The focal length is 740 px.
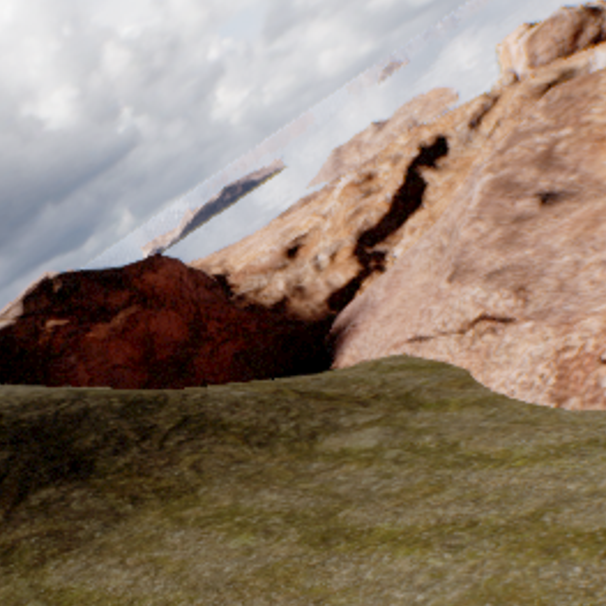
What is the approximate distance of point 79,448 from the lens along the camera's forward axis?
14.2m

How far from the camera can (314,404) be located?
56.0 feet

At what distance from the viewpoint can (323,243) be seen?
161 ft

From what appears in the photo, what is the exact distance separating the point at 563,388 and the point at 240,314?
22.1 m

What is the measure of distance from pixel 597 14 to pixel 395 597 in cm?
7444

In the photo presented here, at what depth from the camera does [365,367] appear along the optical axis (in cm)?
2150

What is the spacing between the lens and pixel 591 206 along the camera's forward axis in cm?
2299

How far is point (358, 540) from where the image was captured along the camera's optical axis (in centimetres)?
966

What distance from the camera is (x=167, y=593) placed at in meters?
9.02

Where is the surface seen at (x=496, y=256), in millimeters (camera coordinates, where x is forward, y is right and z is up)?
(23544, 5245, 1012)

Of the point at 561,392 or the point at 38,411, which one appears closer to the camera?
the point at 561,392

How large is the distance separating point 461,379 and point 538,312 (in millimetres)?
2049

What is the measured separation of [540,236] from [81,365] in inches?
634

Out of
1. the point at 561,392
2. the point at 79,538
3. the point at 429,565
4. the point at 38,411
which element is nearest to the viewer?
the point at 429,565

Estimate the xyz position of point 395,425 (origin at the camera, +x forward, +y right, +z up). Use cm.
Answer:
(1529, 177, -252)

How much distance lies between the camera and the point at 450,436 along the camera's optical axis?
45.0 ft

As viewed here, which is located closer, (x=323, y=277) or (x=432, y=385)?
(x=432, y=385)

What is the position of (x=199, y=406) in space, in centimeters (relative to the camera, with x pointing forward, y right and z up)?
(1682, -239, -239)

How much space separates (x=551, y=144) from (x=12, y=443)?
80.9 feet

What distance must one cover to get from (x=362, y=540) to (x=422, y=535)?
80 centimetres

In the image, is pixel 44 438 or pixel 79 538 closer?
pixel 79 538

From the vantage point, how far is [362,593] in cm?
791

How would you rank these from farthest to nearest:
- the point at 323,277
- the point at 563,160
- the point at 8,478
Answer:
the point at 323,277 → the point at 563,160 → the point at 8,478
